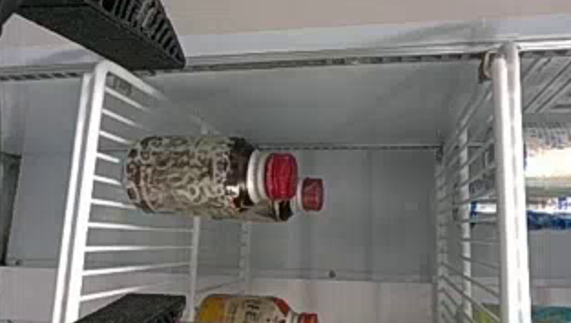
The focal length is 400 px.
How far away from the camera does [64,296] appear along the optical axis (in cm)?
26.4

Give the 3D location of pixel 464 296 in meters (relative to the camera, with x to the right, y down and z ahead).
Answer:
(0.165, 0.125, 0.343)

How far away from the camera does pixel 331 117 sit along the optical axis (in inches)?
17.30

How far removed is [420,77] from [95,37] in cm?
24.5

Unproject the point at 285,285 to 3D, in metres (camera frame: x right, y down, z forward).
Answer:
(0.001, 0.180, 0.571)

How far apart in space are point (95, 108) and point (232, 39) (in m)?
0.107

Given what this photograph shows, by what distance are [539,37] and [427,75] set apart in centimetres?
8.4

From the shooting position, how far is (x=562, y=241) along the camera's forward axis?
1.623ft

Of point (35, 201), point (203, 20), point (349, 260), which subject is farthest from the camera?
point (35, 201)

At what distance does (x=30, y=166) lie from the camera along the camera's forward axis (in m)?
0.733

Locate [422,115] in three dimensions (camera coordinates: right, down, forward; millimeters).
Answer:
(148, -49, 416)

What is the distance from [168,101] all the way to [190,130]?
64mm

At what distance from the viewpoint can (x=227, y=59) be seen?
310 millimetres

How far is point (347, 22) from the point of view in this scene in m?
0.251

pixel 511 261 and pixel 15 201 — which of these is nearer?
pixel 511 261

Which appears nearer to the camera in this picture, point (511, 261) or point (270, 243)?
point (511, 261)

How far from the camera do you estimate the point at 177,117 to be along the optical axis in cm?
42.4

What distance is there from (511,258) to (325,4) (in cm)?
17.9

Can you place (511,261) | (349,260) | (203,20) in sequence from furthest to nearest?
(349,260) > (203,20) > (511,261)

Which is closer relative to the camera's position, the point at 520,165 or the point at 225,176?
the point at 520,165

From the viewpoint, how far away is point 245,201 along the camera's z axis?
1.041 feet

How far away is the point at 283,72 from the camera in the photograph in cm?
32.3

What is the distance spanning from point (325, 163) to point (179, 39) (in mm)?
344
